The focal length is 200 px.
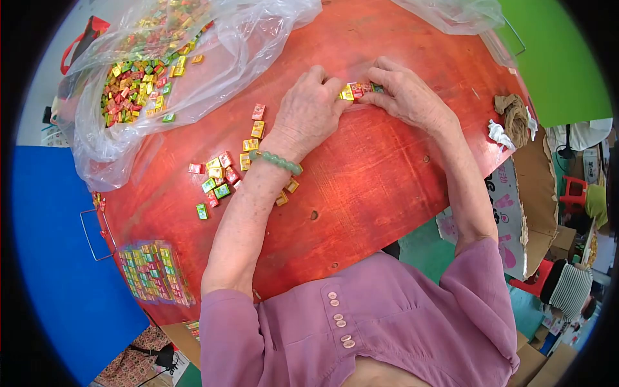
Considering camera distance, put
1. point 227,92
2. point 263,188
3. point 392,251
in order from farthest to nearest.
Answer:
point 392,251 → point 227,92 → point 263,188

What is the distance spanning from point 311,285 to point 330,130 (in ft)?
0.757

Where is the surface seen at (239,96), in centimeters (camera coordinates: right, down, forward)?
(-13.1, -15.7, 28.7)

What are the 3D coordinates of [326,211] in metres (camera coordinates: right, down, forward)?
(0.012, 0.030, 0.298)

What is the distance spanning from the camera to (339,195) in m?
0.296

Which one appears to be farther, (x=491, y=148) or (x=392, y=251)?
(x=392, y=251)

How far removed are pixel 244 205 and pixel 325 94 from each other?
0.517 feet

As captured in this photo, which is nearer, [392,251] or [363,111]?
[363,111]

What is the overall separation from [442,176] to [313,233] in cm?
23.5

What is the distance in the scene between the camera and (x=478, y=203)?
0.711ft

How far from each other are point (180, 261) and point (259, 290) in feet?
0.558

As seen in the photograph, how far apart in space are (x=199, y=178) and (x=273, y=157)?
0.179 metres

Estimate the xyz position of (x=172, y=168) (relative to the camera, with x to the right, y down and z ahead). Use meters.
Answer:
(-0.272, -0.043, 0.297)

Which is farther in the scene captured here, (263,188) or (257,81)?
(257,81)

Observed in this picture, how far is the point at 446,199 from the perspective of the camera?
29.4cm

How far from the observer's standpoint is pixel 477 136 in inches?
11.15

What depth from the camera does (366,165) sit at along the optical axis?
11.53 inches

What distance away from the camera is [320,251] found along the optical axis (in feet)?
0.990

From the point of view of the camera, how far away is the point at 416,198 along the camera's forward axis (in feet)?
0.971

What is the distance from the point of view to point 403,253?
3.394 feet

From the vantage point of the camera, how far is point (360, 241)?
302 mm

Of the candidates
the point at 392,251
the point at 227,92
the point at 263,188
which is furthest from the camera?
the point at 392,251

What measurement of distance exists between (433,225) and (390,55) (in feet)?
3.060
